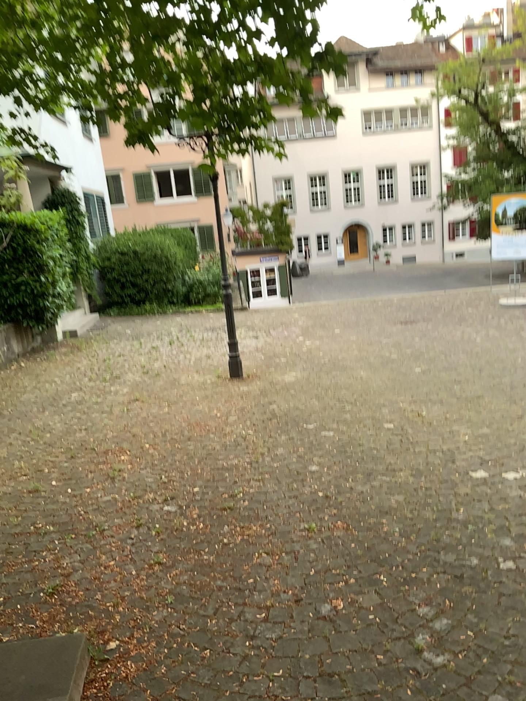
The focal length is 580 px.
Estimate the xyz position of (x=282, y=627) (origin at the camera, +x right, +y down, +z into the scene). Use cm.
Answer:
(7, 114, 239)

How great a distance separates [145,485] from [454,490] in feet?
6.73

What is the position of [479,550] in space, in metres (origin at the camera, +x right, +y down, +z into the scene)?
(1.04, 0.98, 2.82)

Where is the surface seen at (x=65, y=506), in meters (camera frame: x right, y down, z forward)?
(-1.29, 1.03, 3.80)

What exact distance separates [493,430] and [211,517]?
2393 millimetres

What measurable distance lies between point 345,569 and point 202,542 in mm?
820

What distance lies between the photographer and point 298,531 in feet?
10.5

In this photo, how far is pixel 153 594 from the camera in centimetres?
271

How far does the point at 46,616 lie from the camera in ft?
8.66

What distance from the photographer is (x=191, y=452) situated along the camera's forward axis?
4.66m

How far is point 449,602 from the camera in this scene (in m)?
2.45

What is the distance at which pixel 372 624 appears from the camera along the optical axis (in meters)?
2.36

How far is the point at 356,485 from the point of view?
375 cm

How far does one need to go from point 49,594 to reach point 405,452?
2.56 meters

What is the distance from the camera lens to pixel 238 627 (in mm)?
2420

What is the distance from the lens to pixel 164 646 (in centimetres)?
234
